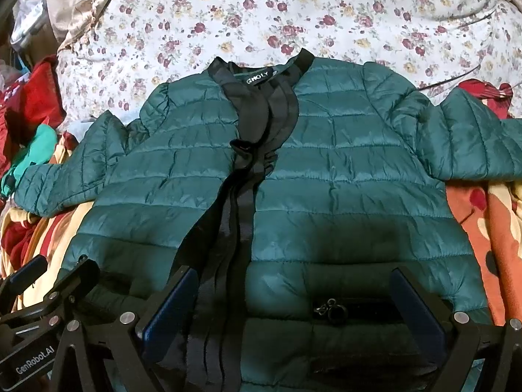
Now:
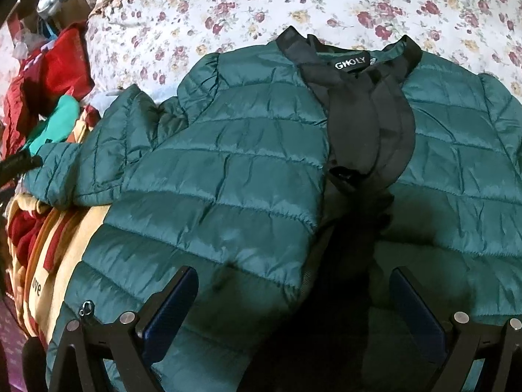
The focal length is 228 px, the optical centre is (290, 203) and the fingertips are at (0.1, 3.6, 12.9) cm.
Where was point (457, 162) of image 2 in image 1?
[332, 128]
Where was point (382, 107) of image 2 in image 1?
[276, 103]
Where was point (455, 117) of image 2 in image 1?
[333, 99]
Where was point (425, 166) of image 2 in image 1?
[303, 134]
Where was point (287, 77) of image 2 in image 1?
[214, 95]
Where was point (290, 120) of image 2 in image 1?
[216, 123]
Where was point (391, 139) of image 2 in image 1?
[280, 122]
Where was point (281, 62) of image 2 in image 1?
[210, 85]
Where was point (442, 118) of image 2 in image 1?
[322, 102]
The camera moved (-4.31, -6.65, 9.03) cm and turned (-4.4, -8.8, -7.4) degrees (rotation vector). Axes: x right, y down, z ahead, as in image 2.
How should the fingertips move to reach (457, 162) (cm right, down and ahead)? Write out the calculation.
In image 1: (332, 128)
Lens distortion: too large to triangulate
Depth by eye ≈ 15.7 cm
Right of the camera ≈ 14.6 cm
Down from the camera ≈ -3.6 cm
Offset = (right, down, depth) - fingertips = (14.6, -3.6, 15.7) - (0.1, 3.6, 12.9) = (14.5, -7.2, 2.8) cm
Would closing now pinch that exact spot? no
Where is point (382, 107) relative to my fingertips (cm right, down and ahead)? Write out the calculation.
In image 1: (276, 103)
Lens distortion: too large to triangulate
Depth by eye ≈ 18.5 cm
Right of the camera ≈ 8.5 cm
Down from the camera ≈ -8.9 cm
Offset = (right, down, depth) - fingertips = (8.5, -8.9, 18.5) - (0.1, 3.6, 12.9) = (8.4, -12.5, 5.6) cm
Would closing now pinch that exact spot? no
